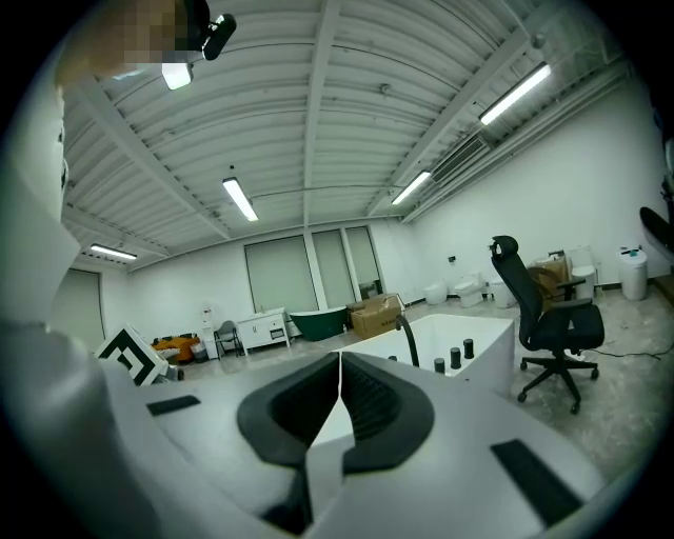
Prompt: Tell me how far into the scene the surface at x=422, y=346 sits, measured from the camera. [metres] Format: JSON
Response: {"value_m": 1.195}

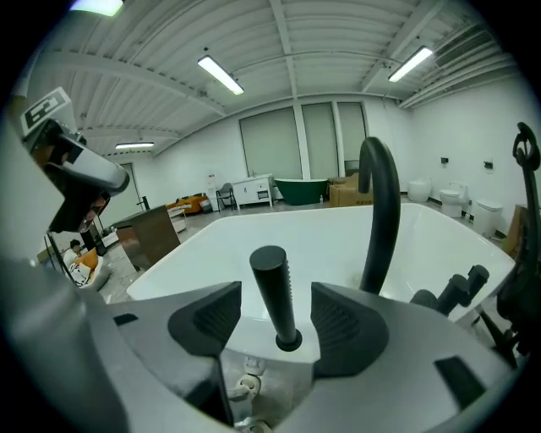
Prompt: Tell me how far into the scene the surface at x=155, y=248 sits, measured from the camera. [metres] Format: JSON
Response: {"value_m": 1.113}

